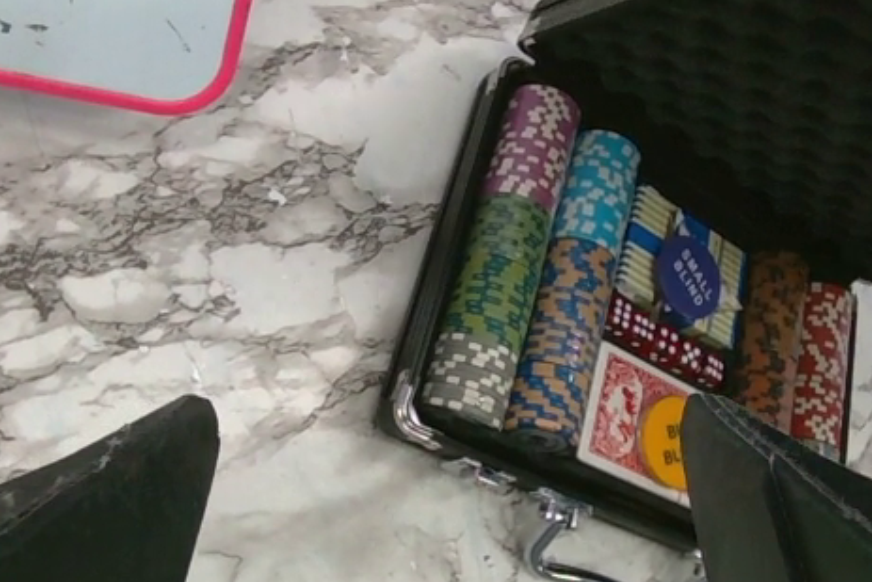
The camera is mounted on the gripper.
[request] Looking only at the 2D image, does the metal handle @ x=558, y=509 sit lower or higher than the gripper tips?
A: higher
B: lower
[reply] B
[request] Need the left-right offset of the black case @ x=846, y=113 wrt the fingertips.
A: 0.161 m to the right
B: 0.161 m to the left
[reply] A
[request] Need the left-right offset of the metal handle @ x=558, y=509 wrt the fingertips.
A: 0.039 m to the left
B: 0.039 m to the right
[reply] B
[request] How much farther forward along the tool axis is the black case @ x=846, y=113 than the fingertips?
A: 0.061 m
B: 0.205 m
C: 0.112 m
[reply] B
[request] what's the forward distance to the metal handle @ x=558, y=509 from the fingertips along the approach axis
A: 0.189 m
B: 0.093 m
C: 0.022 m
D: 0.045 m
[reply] B
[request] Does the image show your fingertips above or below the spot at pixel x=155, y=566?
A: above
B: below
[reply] A
